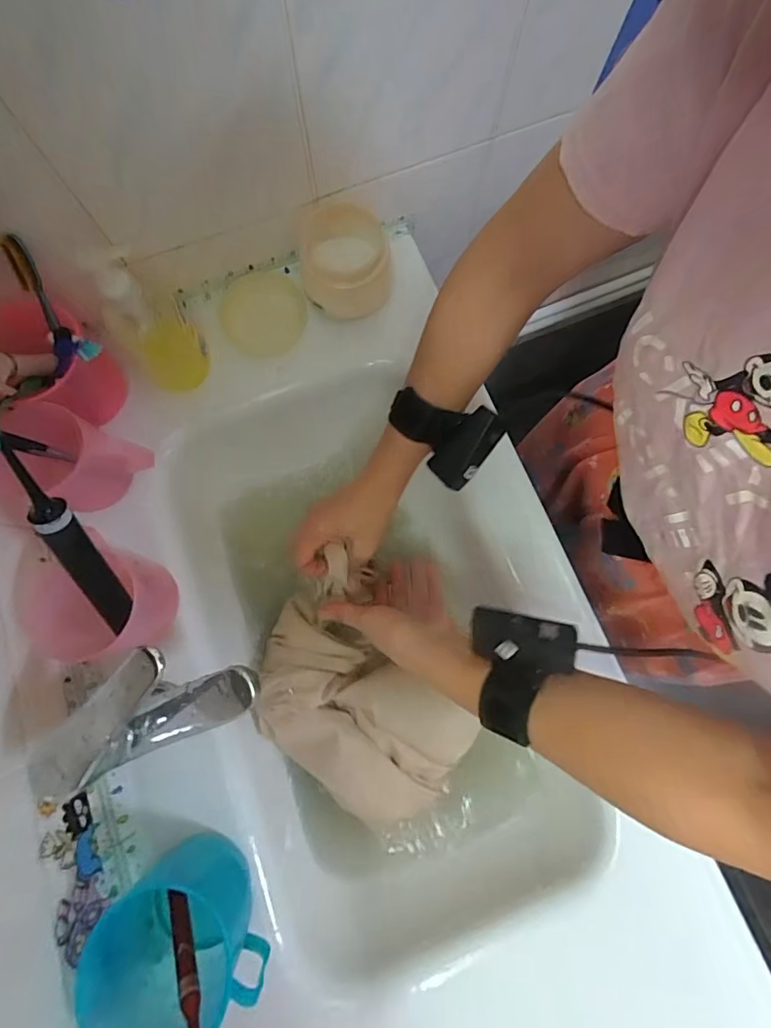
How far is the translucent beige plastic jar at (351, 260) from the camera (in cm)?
53.1
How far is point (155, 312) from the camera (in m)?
0.436
